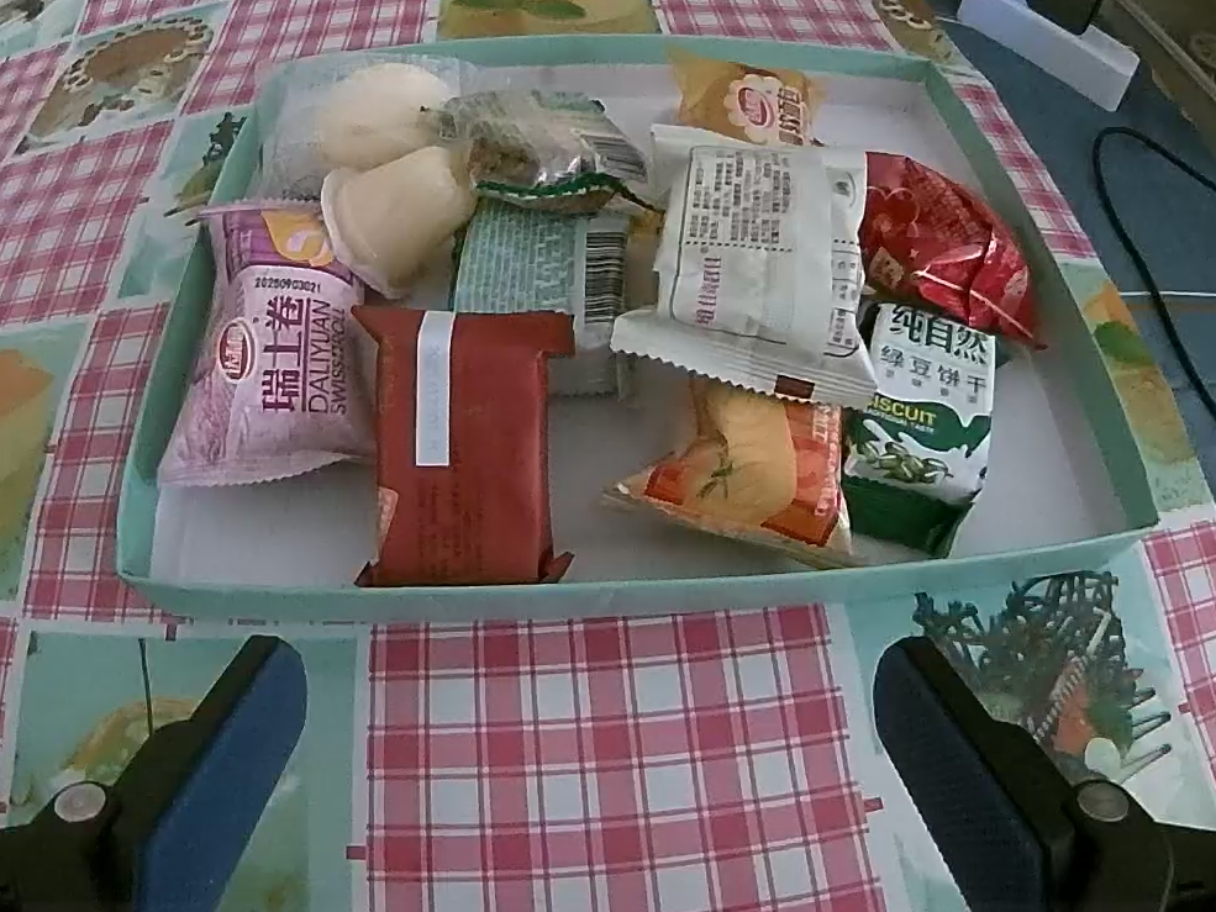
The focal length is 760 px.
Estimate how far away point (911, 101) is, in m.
0.30
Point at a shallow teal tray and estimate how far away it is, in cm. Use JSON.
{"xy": [1064, 332], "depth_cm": 22.5}
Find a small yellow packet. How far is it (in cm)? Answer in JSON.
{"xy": [727, 99], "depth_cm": 23.7}
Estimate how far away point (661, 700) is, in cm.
18.6
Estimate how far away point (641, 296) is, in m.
0.22
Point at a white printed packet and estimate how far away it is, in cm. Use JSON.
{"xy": [762, 226], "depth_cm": 18.7}
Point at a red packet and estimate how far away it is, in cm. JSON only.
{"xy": [461, 383], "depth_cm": 18.2}
